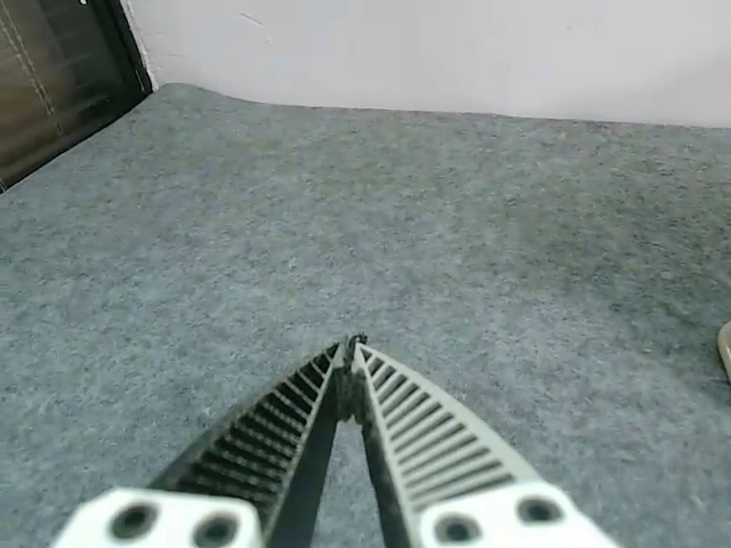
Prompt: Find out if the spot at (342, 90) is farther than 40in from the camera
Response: nope

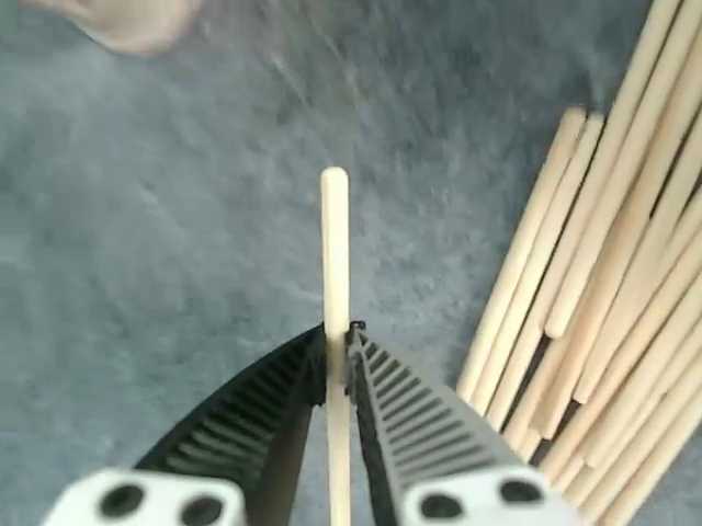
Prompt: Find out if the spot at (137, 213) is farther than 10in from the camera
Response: nope

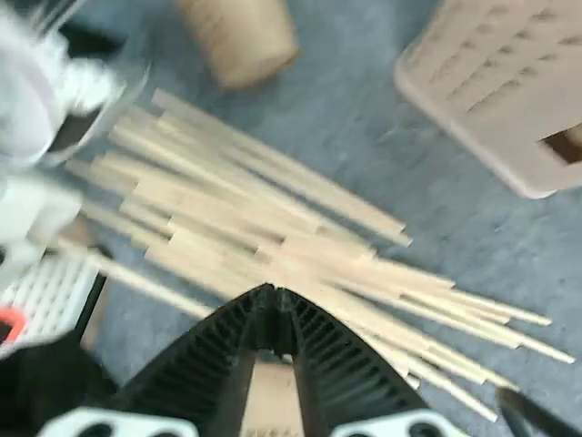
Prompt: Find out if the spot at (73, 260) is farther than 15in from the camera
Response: nope

